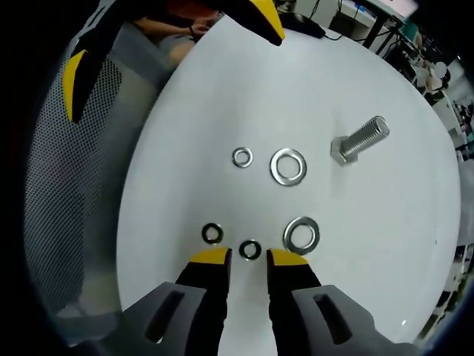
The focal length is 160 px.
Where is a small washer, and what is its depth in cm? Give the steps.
Position in the image: (250, 248)
Edge pixels: (238, 250), (261, 250)
Apparent size = 261 - 238 = 23 px
Real size ≈ 1.9 cm
Distance = focal length × real size / apparent size = 160 × 1.9 / 23 = 13.2 cm
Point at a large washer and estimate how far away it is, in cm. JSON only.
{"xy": [301, 234], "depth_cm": 13.0}
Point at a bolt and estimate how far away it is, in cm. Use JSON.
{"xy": [358, 139], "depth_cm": 10.5}
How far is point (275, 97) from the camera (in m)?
0.156
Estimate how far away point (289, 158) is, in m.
0.142
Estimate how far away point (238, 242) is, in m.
0.130
